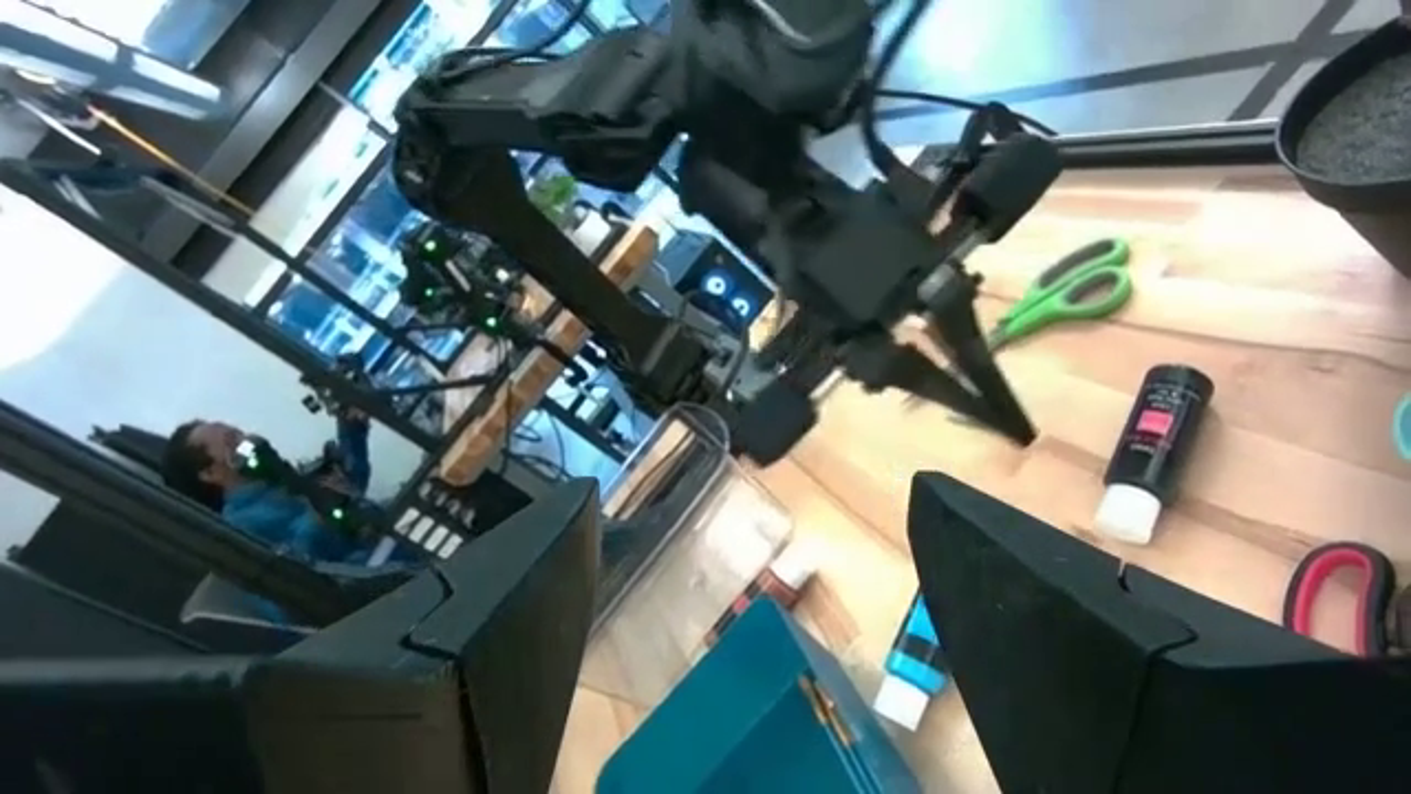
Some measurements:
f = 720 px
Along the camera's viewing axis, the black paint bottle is 378 millimeters out.
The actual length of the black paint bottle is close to 104 millimeters.
